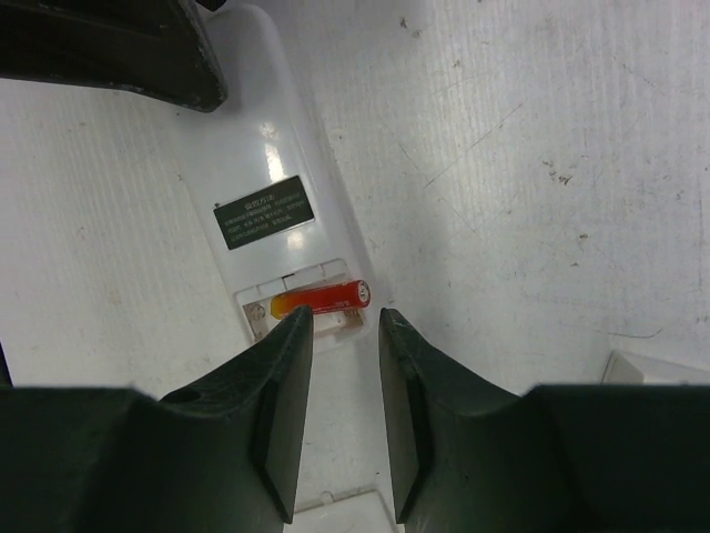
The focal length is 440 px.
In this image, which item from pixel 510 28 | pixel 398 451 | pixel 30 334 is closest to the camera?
pixel 398 451

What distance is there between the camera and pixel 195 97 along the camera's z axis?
0.138 meters

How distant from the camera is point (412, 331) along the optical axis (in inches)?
4.73

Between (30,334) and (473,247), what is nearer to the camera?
(473,247)

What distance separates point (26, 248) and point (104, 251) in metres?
0.041

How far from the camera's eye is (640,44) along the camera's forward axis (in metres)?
0.154

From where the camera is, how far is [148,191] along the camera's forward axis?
18.9cm

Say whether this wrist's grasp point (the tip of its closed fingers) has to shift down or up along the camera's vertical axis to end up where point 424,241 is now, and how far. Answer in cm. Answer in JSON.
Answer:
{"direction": "up", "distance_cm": 2.8}

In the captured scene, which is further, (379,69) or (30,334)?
(30,334)

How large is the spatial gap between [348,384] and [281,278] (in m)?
0.059

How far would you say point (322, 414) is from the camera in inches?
7.74

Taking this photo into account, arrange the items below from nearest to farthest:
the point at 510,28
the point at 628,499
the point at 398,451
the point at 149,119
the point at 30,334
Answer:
1. the point at 628,499
2. the point at 398,451
3. the point at 510,28
4. the point at 149,119
5. the point at 30,334

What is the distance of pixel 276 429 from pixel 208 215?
4.39 inches

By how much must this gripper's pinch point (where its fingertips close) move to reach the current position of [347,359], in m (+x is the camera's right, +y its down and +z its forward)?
(0.001, 0.022, 0.041)

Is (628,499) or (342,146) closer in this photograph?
(628,499)

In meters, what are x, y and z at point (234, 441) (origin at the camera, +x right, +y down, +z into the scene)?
(-0.014, 0.021, 0.051)

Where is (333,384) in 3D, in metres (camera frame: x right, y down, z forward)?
(-0.009, 0.053, 0.193)

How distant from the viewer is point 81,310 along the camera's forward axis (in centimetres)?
20.4

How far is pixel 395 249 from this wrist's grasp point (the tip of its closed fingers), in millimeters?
44

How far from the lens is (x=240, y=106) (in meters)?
0.161

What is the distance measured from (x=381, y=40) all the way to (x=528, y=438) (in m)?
0.165

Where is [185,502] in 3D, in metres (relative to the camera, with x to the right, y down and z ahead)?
(-0.018, 0.025, 0.046)

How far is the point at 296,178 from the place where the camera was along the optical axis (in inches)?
6.37

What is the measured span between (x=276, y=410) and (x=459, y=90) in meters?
0.138

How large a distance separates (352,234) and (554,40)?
0.341 ft

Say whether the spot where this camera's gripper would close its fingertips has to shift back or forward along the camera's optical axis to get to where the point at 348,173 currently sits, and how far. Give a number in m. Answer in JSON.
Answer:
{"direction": "forward", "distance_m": 0.027}

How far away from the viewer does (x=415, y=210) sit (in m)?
0.175
